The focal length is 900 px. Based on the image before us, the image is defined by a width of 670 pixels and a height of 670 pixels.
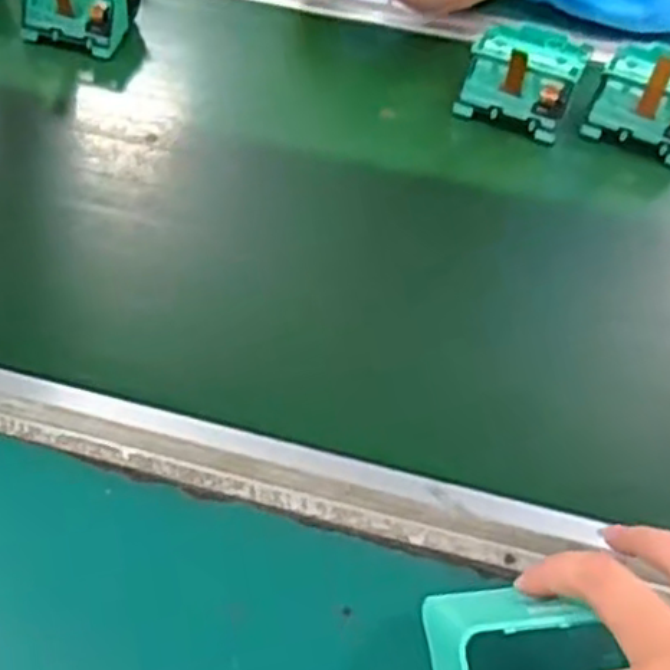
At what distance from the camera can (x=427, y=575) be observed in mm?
386

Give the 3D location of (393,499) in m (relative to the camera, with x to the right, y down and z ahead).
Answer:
(0.026, 0.076, 0.419)

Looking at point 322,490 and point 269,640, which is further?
point 322,490

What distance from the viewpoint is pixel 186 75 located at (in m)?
0.73

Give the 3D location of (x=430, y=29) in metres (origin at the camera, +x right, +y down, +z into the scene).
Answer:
(0.073, -0.240, 0.716)

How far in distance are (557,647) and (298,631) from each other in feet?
0.33

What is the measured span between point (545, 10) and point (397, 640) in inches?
21.71

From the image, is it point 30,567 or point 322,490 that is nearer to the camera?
point 30,567

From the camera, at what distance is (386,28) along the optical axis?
0.72 m

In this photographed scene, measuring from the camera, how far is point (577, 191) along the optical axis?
1.928ft

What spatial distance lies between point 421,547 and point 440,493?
3.0 cm

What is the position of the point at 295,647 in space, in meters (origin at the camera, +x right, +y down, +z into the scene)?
(-0.017, 0.126, 0.361)

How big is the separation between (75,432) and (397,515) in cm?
15.7

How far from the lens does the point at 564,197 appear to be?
1.935 feet

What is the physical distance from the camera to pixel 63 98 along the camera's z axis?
0.62m

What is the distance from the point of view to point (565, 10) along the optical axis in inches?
28.36

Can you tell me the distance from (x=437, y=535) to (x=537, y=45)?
377 millimetres

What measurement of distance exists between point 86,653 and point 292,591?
8.7cm

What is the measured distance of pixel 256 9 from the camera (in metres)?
0.73

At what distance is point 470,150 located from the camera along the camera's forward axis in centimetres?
62.9
